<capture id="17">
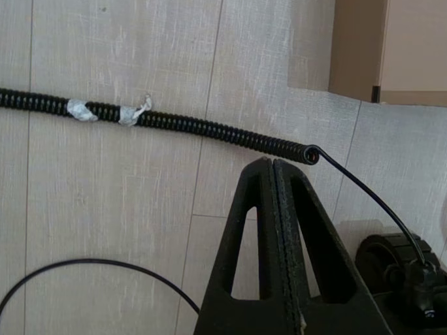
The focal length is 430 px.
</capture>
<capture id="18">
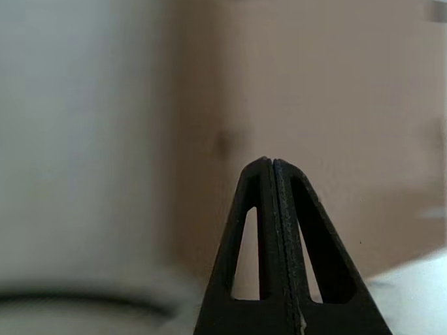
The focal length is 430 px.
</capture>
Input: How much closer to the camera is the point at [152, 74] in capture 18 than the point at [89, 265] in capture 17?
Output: 11.0 cm
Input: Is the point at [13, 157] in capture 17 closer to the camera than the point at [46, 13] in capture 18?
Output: nope
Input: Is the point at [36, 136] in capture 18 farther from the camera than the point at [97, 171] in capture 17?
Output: nope
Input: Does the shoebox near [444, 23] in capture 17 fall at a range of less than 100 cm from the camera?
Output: yep
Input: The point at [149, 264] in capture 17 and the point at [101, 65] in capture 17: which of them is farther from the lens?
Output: the point at [149, 264] in capture 17
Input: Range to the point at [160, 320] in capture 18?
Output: roughly 50.3 cm
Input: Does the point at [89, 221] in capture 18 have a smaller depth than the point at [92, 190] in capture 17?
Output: yep
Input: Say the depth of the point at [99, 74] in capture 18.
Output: roughly 42.5 cm
